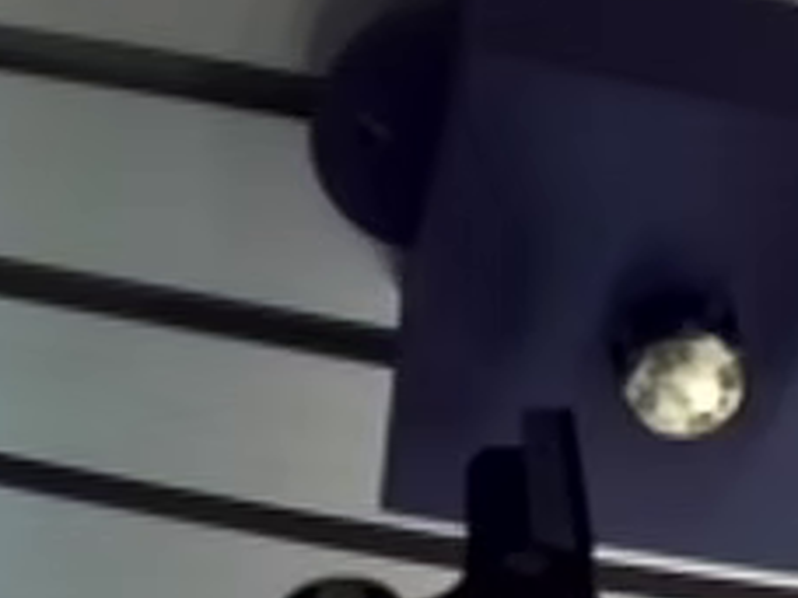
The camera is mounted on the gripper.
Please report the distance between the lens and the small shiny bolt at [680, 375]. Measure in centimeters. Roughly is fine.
18
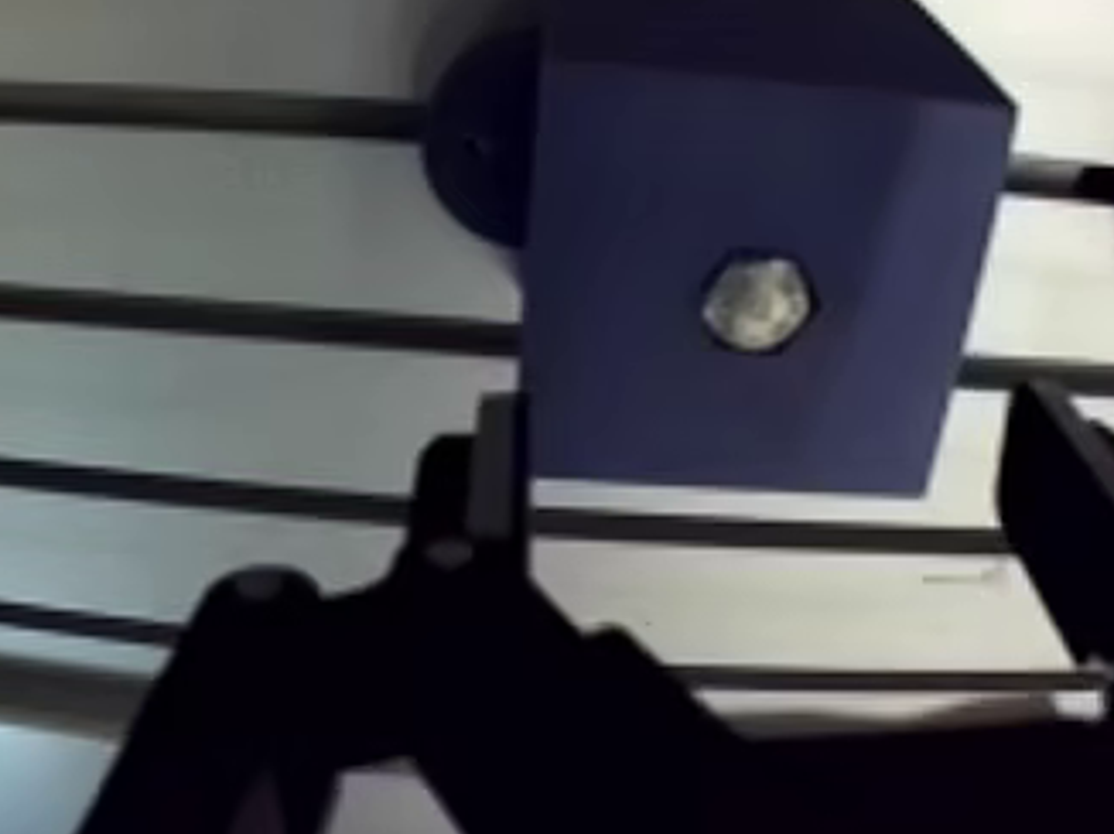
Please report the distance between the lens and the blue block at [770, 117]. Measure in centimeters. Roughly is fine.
20
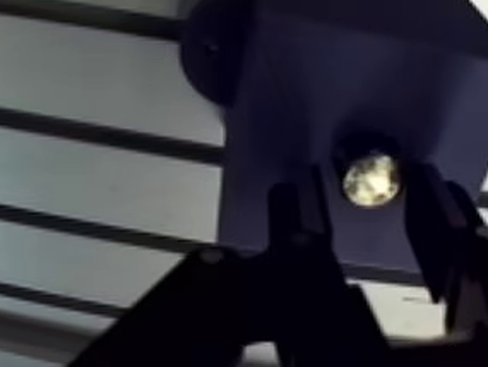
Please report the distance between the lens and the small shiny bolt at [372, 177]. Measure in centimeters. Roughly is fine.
18
